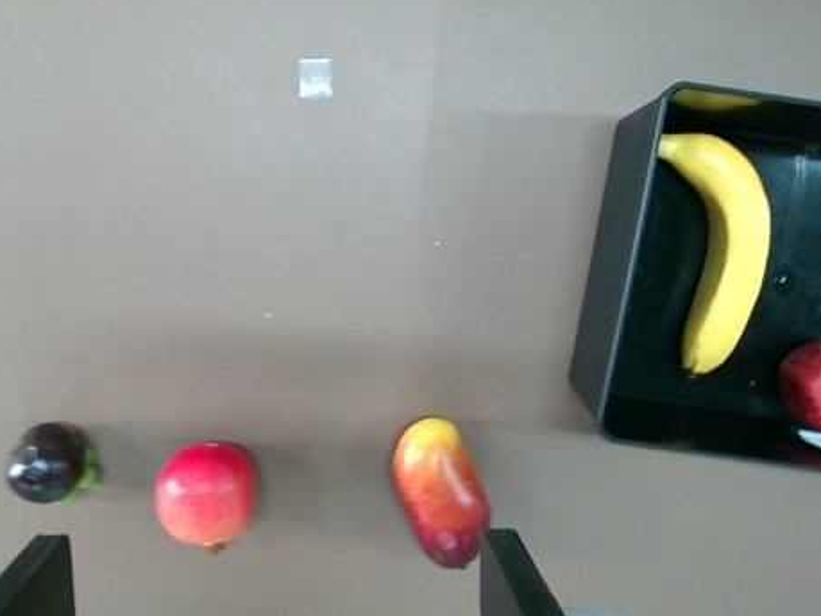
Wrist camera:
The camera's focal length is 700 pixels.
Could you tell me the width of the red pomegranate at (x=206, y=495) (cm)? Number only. 8.0
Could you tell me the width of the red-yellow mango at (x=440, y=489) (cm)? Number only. 6.2
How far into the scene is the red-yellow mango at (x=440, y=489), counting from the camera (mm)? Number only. 523
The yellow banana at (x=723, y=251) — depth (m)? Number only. 0.517
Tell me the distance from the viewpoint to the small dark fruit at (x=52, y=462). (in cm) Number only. 53.3
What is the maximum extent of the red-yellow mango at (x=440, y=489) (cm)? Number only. 11.0
